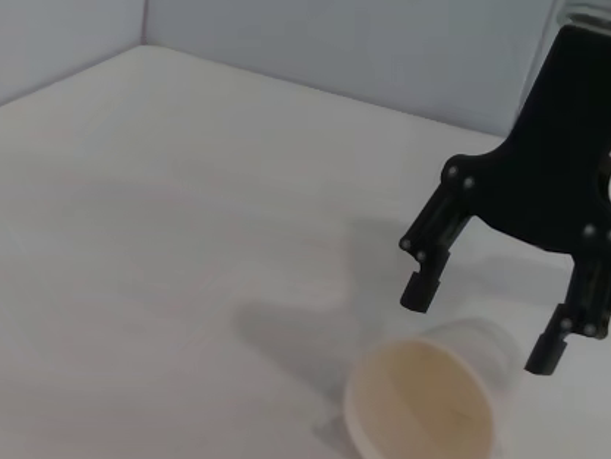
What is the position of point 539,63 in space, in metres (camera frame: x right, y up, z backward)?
(0.210, 0.149, -0.826)

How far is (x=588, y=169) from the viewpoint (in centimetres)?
39.7

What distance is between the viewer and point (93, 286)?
0.504 m

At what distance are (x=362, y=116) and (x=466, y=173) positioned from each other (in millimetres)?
445

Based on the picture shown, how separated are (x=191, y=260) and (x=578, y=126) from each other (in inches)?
9.97

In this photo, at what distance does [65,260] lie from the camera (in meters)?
0.523

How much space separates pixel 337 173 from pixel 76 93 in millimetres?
238

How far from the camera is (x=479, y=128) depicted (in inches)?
34.32

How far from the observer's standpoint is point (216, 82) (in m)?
0.862

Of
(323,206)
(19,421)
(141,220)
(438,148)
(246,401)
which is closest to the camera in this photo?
(19,421)

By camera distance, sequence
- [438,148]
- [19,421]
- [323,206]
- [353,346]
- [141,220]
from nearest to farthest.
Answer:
[19,421]
[353,346]
[141,220]
[323,206]
[438,148]

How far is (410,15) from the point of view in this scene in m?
0.833

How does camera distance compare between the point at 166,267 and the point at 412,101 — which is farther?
the point at 412,101

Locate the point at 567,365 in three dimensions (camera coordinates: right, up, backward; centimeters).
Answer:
(15.3, -8.0, -53.4)

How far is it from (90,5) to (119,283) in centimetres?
36.4

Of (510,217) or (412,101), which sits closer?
(510,217)

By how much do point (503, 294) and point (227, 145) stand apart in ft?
0.846

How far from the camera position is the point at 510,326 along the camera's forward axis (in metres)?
0.563

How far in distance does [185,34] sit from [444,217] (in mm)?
532

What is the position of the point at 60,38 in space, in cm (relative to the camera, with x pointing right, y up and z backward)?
(-20.7, 16.2, -75.3)

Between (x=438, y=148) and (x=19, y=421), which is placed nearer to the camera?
(x=19, y=421)

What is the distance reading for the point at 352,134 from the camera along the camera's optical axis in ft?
2.655

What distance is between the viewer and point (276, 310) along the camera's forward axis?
52.2 centimetres
